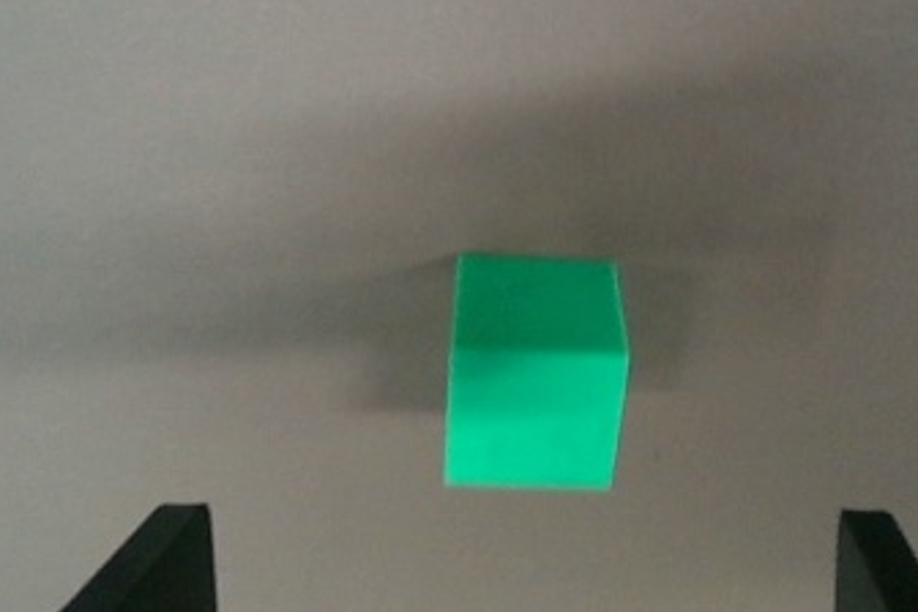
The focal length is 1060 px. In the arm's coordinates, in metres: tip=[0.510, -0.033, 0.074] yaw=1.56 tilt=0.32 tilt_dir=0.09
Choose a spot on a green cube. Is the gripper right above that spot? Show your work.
Green cube: at (539, 326)
Where the gripper would land: (529, 477)
Error right in the image ≈ 0.003 m
Error up in the image ≈ 0.025 m
Image right, in the arm's axes = (cos(yaw), sin(yaw)) = (cos(1.56), sin(1.56)) = (0.011, 1.000)
Image up, in the arm's axes = (-sin(yaw), cos(yaw)) = (-1.000, 0.011)
Move = error right × image right + error up × image up = 0.003 × (0.011, 1.000) + 0.025 × (-1.000, 0.011) = (-0.025, 0.003) m
Goal = tip + move = (0.510, -0.033) + (-0.025, 0.003) = (0.485, -0.030) m
Distance to move = √((-0.025)² + 0.003²) = 0.025 m
Lined up (within 0.02 m)? 0.025 ≥ 0.02, so no
